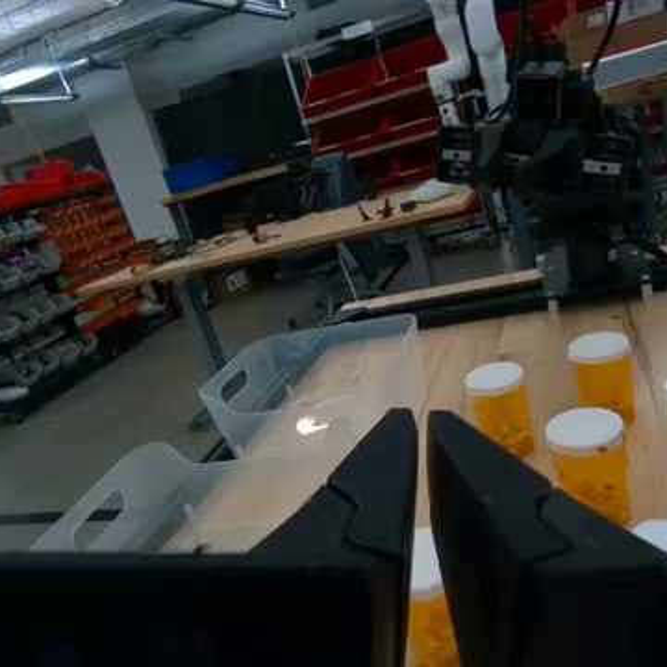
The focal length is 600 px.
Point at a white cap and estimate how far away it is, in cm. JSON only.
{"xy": [582, 432], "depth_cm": 35.9}
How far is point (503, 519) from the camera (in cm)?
6.7
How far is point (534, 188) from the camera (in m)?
0.524
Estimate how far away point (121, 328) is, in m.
4.590
